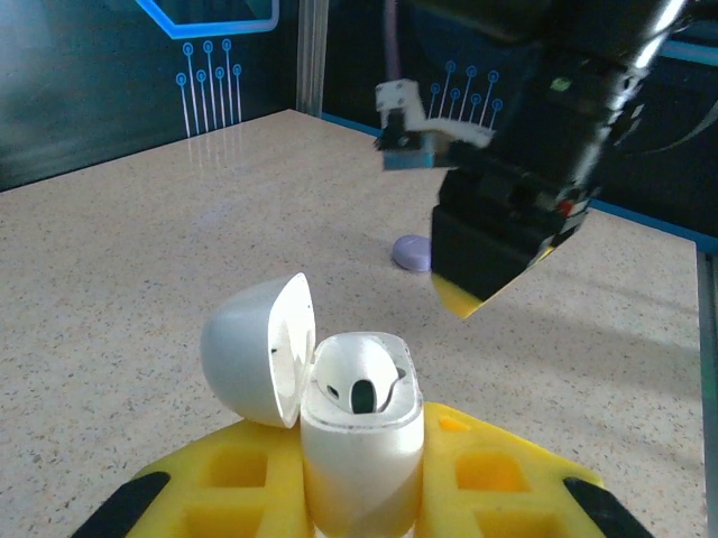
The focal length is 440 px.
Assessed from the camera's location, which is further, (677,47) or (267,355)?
(677,47)

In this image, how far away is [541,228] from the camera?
0.707ft

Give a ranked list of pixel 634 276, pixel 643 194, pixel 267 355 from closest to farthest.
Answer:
pixel 267 355, pixel 634 276, pixel 643 194

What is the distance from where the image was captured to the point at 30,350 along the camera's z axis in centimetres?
32.0

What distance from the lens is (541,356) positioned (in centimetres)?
37.2

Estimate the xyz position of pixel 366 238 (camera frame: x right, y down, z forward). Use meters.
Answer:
(0.008, -0.034, 0.497)

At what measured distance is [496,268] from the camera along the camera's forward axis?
0.756 ft

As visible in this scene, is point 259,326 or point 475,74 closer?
point 259,326

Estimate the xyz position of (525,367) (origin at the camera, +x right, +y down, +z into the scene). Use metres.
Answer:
(0.138, 0.082, 0.360)

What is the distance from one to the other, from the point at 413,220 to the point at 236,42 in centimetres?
42.6

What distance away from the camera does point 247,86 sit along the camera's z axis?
0.745 metres

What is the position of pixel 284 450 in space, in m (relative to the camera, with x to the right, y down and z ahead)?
(-0.012, 0.029, 0.069)

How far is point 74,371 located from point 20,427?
0.154 feet

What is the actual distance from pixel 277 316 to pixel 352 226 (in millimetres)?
444

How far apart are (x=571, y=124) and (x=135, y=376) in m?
0.319

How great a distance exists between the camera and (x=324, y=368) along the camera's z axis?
75 mm

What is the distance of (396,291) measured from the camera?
16.62 inches

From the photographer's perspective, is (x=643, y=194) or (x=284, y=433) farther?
(x=643, y=194)

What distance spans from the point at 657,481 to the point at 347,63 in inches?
30.25

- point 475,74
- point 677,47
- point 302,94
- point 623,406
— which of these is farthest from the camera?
point 302,94

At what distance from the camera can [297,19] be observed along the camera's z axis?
30.78 inches

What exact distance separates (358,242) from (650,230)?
413 mm

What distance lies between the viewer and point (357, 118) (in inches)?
33.39
